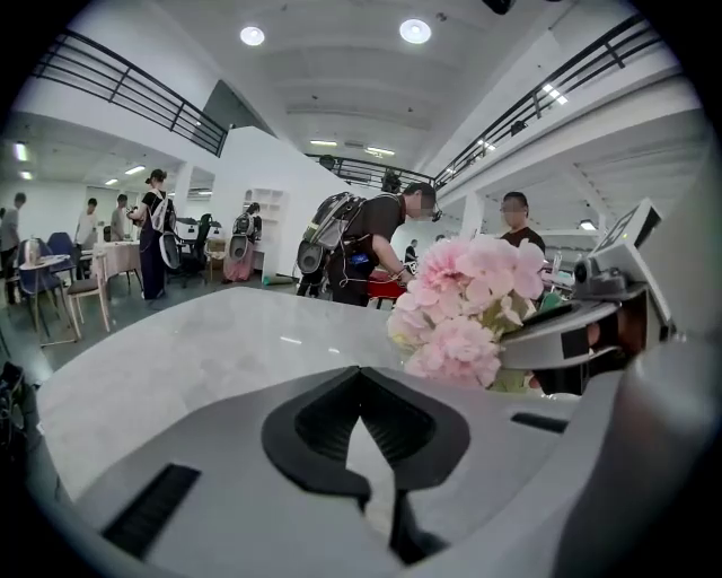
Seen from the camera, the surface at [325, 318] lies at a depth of 46 centimeters.
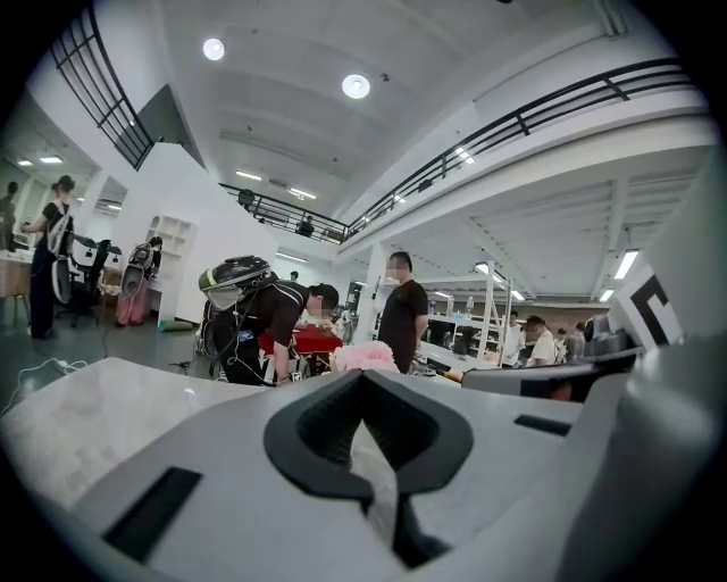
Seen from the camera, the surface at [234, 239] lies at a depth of 284 centimeters.
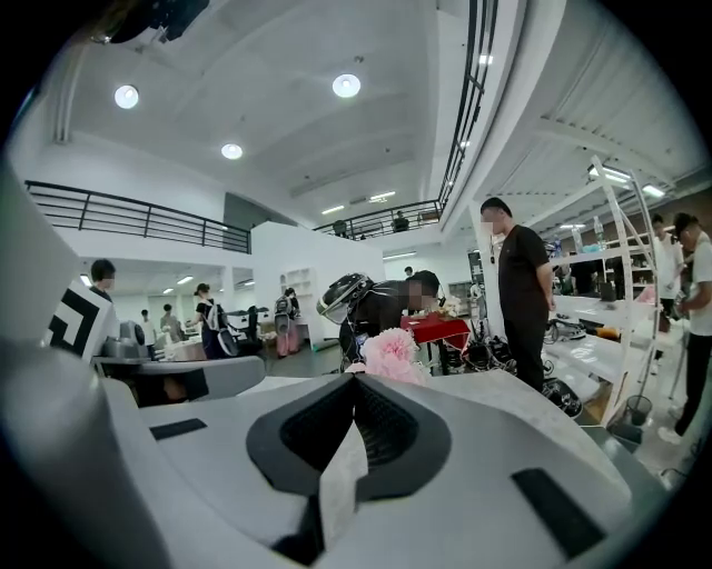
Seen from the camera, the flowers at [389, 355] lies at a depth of 22 centimeters.
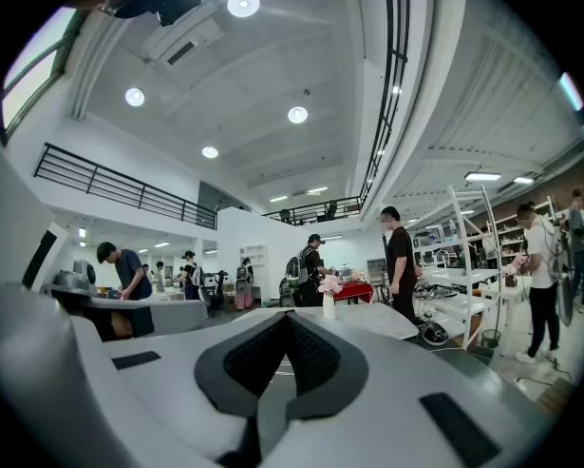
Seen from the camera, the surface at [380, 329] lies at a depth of 61 centimeters.
